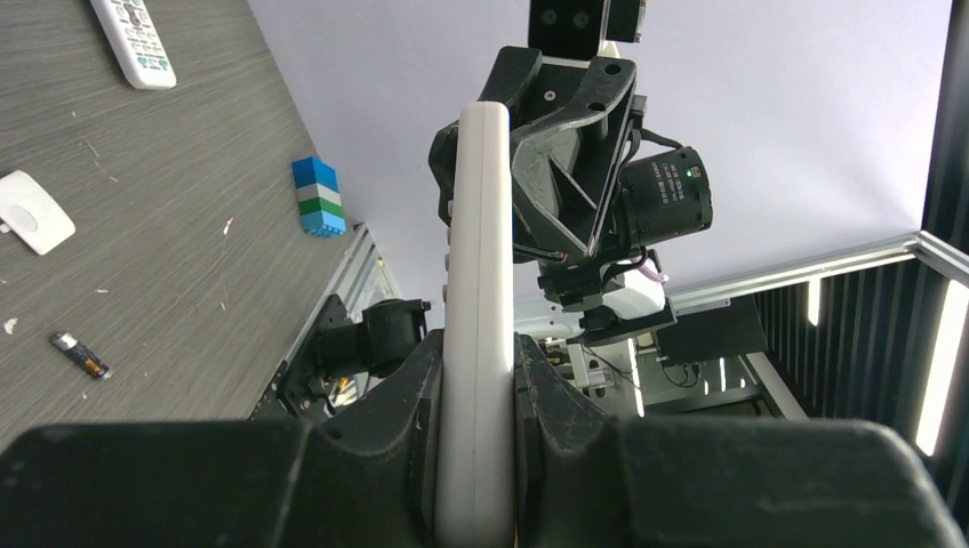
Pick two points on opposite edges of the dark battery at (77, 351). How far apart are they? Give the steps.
Actual size ~ 4.3 cm
Opposite edges: (56, 333), (107, 378)
Size in the image = sqrt((107 - 56)**2 + (378 - 333)**2) = 68 px
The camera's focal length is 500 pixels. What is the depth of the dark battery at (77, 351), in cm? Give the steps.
Depth = focal length * actual size / size in the image = 500 * 4.3 / 68 = 31.6 cm
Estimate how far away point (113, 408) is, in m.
0.347
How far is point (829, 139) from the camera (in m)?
0.774
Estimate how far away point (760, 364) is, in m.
4.926
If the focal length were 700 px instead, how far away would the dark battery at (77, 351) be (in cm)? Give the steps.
Depth = focal length * actual size / size in the image = 700 * 4.3 / 68 = 44.3 cm
